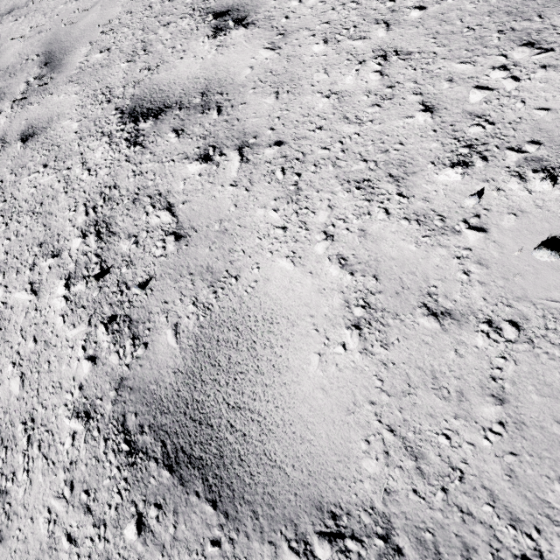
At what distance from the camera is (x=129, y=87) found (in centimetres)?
230

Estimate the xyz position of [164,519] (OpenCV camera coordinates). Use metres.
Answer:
(-0.42, 0.88, 1.03)

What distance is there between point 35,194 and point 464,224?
276cm

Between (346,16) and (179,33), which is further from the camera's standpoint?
(179,33)

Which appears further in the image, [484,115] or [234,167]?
[234,167]

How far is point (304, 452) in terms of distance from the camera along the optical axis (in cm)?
96

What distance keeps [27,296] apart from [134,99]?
164 cm

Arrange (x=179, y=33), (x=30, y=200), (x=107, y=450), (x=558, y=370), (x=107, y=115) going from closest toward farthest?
(x=558, y=370)
(x=107, y=450)
(x=30, y=200)
(x=107, y=115)
(x=179, y=33)

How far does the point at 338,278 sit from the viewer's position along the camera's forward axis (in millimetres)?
1143

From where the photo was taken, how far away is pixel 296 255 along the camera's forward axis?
48.8 inches

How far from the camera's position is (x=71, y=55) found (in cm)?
304

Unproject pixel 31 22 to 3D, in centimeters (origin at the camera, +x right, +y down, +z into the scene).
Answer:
(-367, -380, 413)

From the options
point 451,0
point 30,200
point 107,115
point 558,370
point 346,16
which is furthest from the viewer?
point 107,115

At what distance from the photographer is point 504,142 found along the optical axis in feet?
3.70

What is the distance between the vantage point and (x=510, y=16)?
134cm

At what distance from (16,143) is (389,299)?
3.47 meters

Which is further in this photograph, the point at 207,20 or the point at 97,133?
the point at 207,20

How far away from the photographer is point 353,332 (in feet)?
3.45

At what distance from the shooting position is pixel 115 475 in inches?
44.9

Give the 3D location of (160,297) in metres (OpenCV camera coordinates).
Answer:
(-0.59, 0.09, 1.39)

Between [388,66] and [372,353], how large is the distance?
4.87 ft

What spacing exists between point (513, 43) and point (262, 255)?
59.1 inches

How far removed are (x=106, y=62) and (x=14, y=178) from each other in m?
1.39
